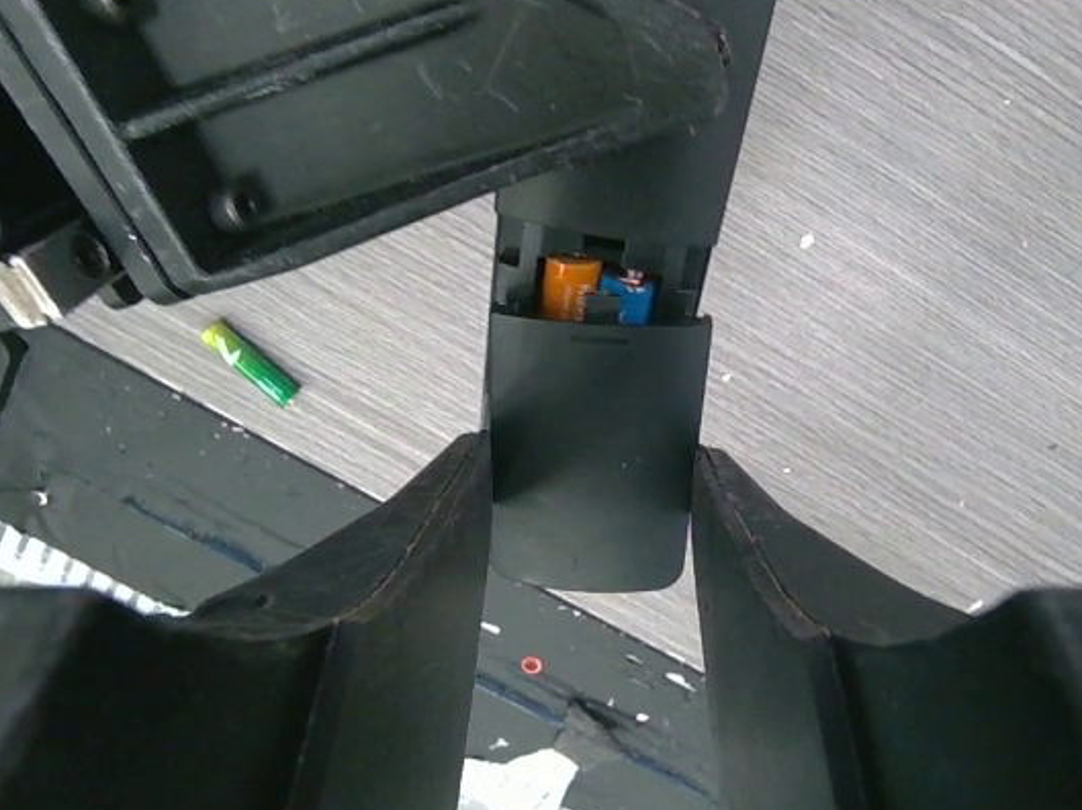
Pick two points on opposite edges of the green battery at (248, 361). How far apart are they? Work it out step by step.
True size ≈ 4.3 cm
Opposite edges: (207, 327), (291, 398)
Size in the image = √((291 - 207)² + (398 - 327)²) = 110 px
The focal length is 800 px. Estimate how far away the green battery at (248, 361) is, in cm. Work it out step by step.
Distance from the camera = focal length · true size / size in the image = 800 · 4.3 / 110 = 31.3 cm
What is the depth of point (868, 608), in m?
0.074
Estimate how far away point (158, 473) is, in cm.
34.7
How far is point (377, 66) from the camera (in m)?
0.109
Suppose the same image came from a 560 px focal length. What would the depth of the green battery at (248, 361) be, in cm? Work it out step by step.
Distance from the camera = focal length · true size / size in the image = 560 · 4.3 / 110 = 21.9 cm
